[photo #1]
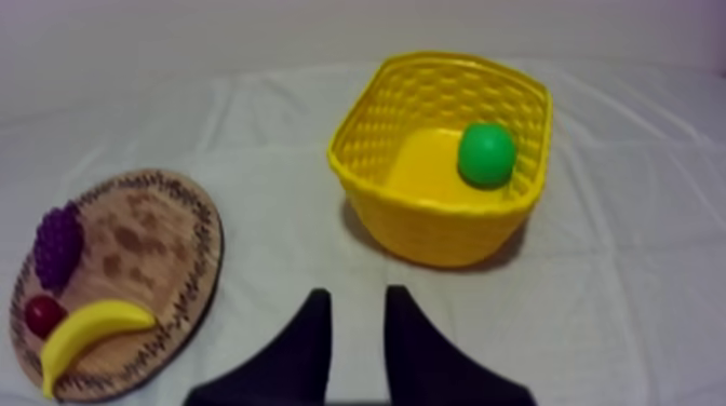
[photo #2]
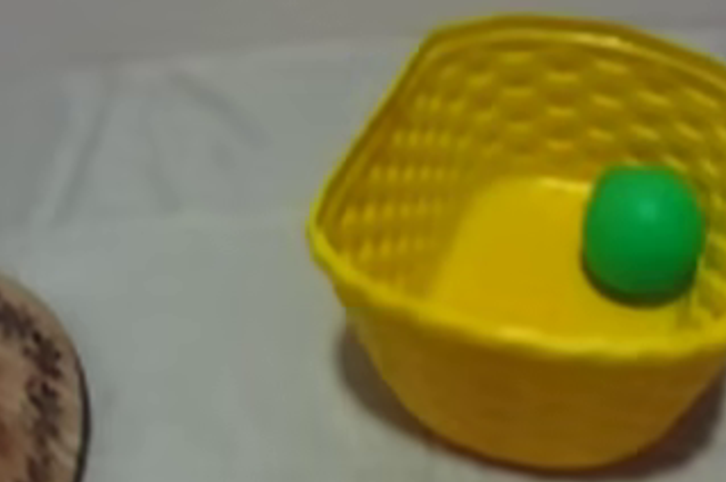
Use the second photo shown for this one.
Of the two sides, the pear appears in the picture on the right.
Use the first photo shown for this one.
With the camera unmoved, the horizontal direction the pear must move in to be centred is left.
